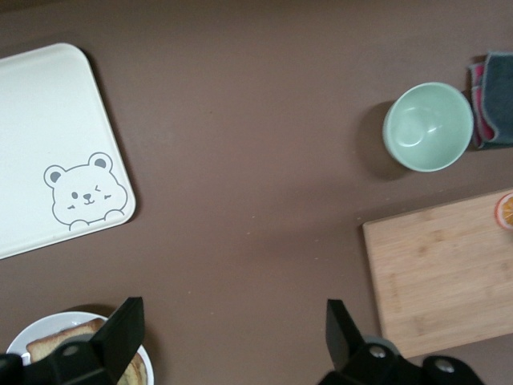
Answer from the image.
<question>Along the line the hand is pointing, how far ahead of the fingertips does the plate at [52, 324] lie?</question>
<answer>Around 28.2 cm</answer>
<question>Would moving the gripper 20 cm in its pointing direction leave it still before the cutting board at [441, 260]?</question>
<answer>Yes</answer>
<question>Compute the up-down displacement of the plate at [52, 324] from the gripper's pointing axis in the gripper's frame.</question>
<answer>Down by 17.0 cm</answer>
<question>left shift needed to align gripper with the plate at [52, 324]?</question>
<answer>Yes</answer>
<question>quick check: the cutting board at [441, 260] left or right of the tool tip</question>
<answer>Right</answer>
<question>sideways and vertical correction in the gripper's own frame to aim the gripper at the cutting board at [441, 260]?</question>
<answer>Right by 30.4 cm, down by 8.3 cm</answer>
